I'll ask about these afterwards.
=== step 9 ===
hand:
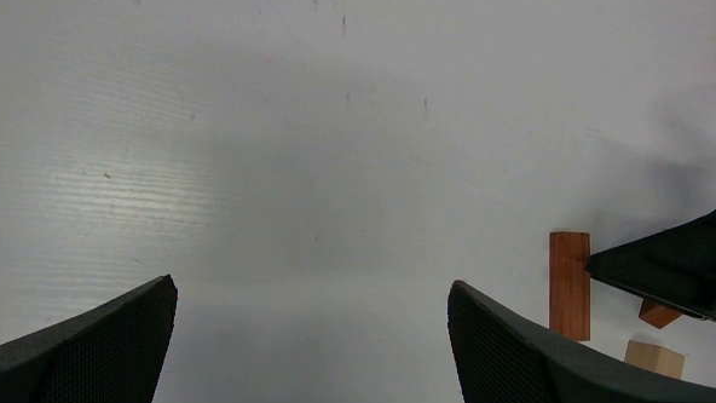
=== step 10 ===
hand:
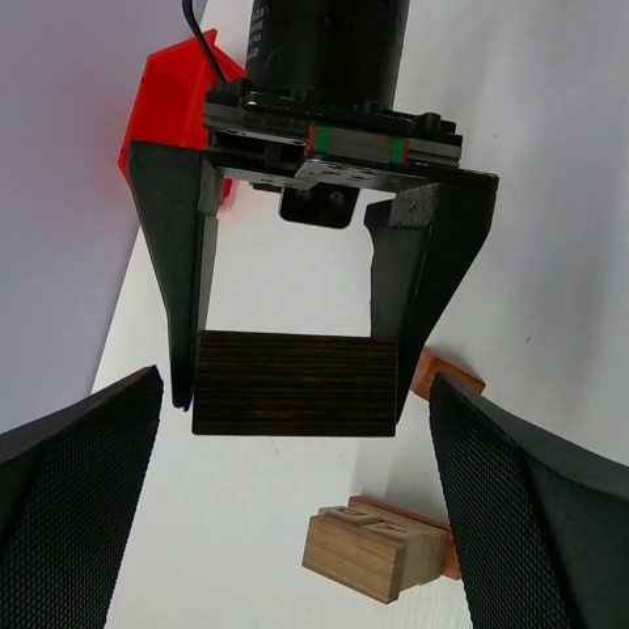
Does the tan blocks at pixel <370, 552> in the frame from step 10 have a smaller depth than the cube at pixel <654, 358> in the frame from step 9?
yep

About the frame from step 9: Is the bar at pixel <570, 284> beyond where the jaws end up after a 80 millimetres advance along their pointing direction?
yep

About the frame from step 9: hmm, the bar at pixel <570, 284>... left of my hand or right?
right

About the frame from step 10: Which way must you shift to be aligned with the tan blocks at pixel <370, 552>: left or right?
right

